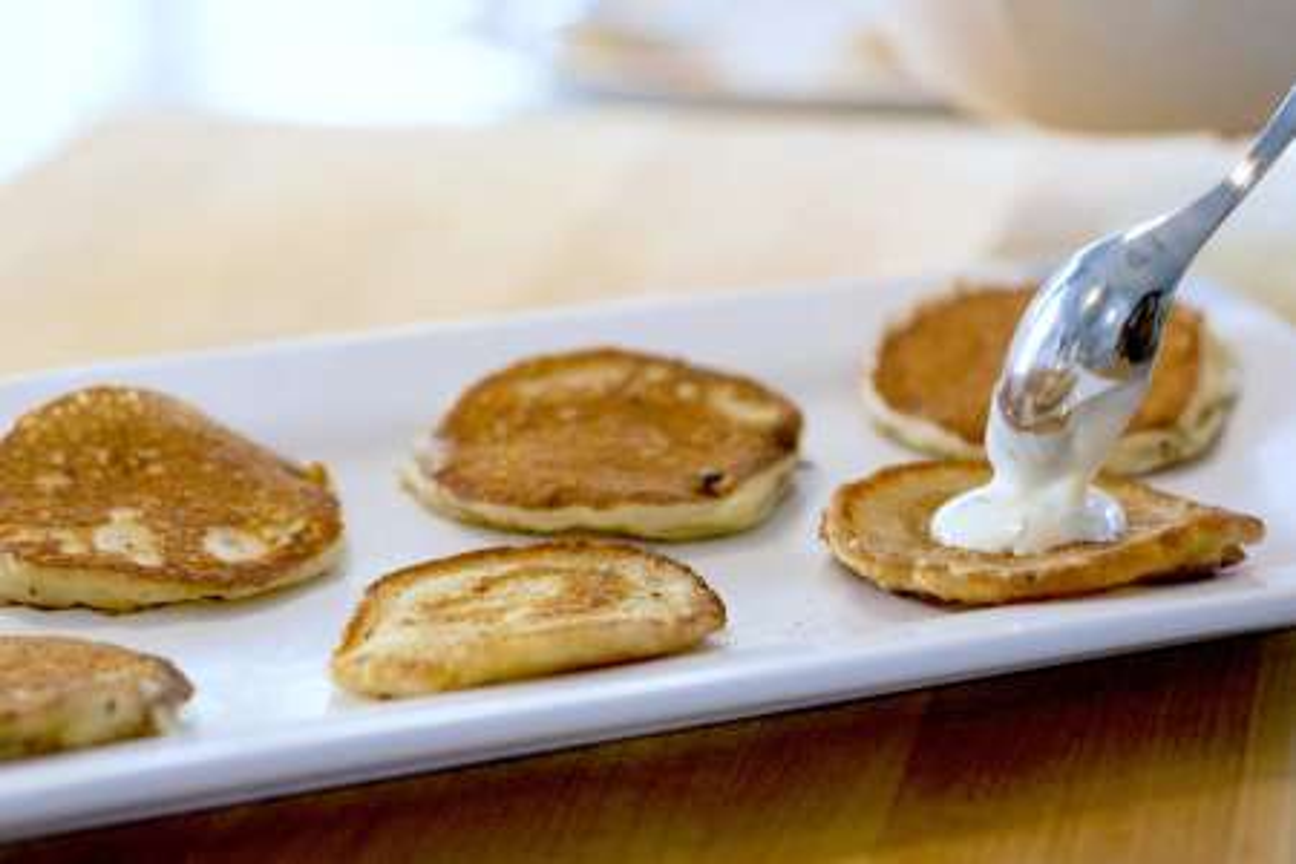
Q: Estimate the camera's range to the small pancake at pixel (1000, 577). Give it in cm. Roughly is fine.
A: 55 cm
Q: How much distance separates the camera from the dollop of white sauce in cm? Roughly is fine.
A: 58 cm
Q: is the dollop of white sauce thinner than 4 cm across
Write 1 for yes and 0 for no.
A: 1
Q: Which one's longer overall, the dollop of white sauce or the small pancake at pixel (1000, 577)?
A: The small pancake
